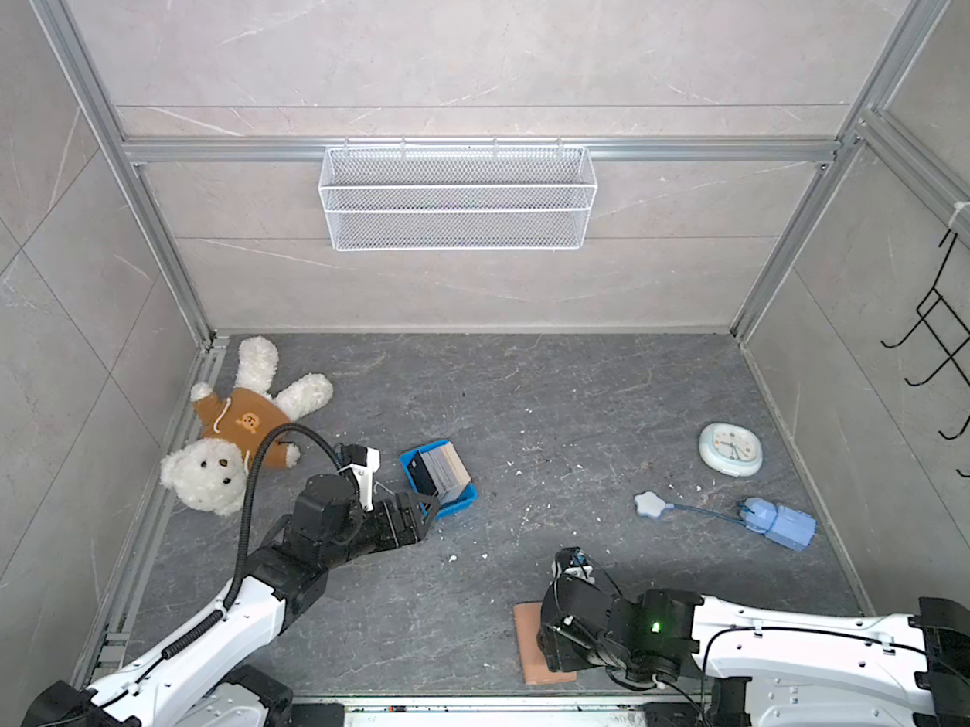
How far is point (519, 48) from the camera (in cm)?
82.7
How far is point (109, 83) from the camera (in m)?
0.872
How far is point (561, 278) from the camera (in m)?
1.166
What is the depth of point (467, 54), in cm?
83.7
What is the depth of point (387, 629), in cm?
84.0
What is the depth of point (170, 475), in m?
0.926
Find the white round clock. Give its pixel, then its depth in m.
(735, 451), 1.005 m
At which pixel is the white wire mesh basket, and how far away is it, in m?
(428, 204), 1.025 m
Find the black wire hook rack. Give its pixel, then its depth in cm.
(965, 353), 74.3 cm
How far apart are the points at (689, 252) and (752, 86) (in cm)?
30.7
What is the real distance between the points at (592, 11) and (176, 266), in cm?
85.2
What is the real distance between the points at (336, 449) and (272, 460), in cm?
28.1
